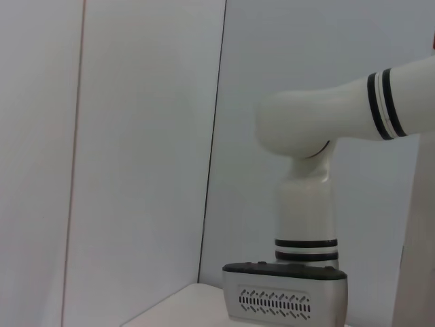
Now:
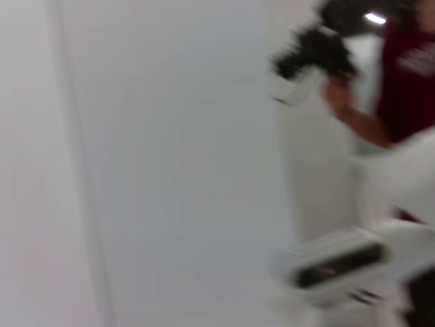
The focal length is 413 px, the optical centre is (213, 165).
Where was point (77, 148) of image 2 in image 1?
[216, 51]
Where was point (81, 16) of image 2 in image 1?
out of view
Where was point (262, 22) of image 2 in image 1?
out of view
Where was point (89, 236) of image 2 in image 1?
[209, 133]
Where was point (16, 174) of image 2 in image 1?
[161, 55]
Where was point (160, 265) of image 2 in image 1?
[265, 176]
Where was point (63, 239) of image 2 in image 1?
[187, 126]
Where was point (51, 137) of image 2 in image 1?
[196, 33]
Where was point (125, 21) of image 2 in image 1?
out of view
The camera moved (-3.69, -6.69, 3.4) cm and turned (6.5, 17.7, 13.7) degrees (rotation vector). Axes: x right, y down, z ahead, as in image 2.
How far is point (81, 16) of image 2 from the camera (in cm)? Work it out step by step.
Same point in image 1: out of view, so can't triangulate
Depth ≈ 76.1 cm
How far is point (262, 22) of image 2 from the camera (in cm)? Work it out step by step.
Same point in image 1: out of view, so can't triangulate
Depth ≈ 75.8 cm
